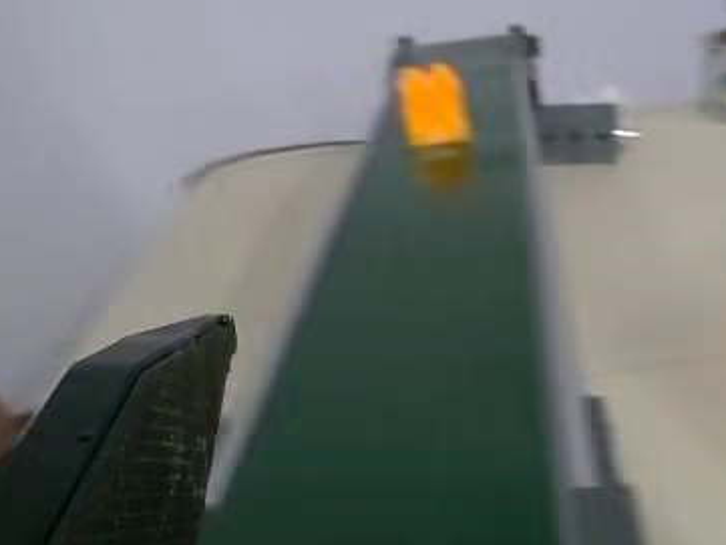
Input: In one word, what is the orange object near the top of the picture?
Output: Block
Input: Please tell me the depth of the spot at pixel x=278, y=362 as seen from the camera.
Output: roughly 22.9 cm
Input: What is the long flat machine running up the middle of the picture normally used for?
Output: It is normally used to carry items from one place to another.
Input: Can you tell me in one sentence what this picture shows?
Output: A blurry view from a robot's gripper shows an orange block-like object on a green conveyor belt, with a dark gripper finger at the lower left.
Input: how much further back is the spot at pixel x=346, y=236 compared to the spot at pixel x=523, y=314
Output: roughly 7.6 cm
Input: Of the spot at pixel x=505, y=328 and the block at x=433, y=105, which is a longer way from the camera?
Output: the block at x=433, y=105
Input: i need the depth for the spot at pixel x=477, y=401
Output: roughly 19.5 cm
